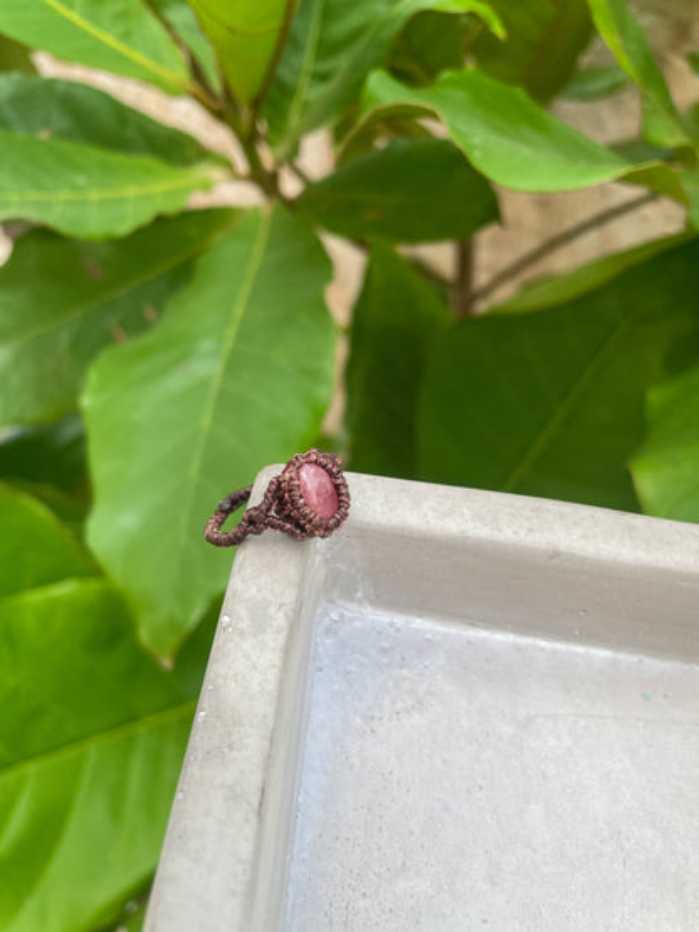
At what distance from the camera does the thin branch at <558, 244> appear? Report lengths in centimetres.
48.5 centimetres
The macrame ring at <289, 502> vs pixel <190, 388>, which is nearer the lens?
the macrame ring at <289, 502>
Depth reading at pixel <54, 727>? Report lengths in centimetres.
34.0 centimetres
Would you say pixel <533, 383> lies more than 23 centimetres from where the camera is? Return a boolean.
true
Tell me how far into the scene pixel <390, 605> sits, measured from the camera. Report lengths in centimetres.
25.7 centimetres
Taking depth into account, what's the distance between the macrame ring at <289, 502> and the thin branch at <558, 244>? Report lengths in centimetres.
28.2 centimetres
